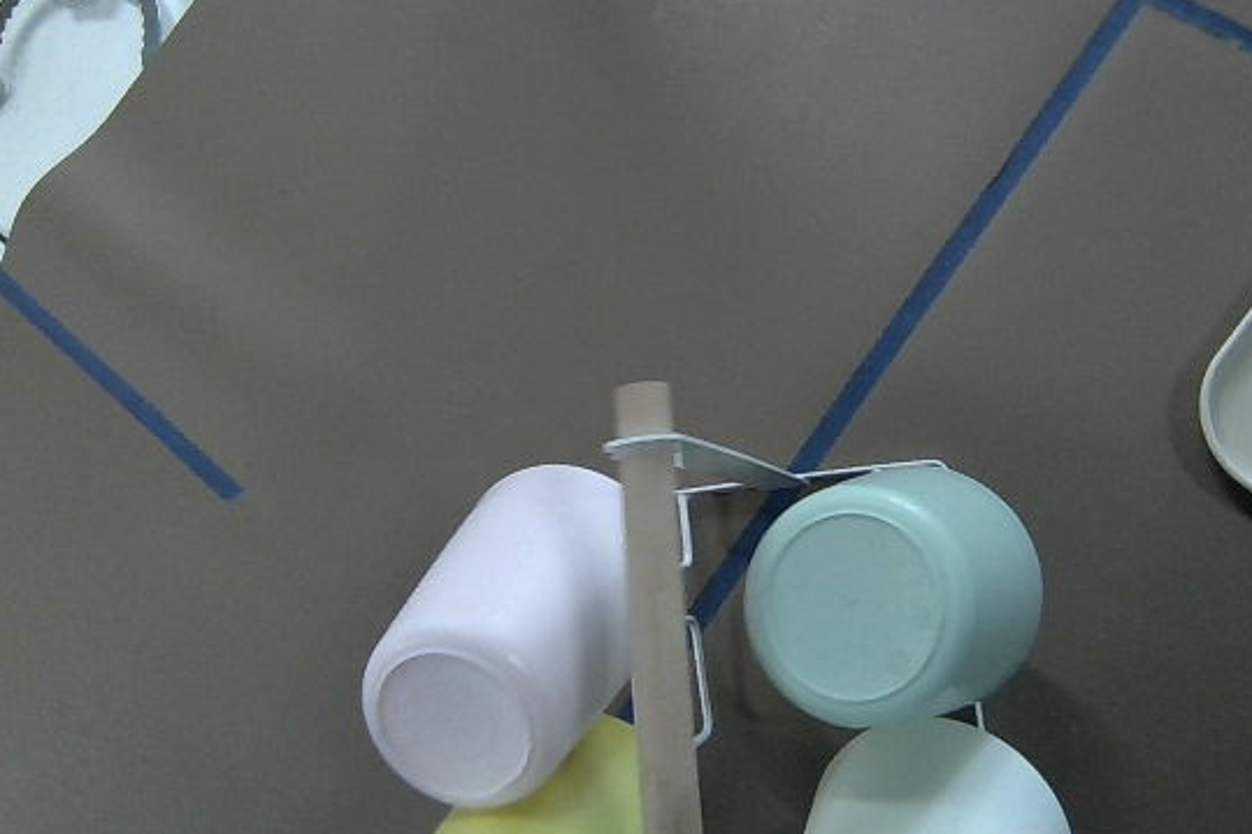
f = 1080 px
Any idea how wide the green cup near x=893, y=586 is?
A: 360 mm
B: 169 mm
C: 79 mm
C
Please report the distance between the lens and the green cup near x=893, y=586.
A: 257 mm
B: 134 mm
A
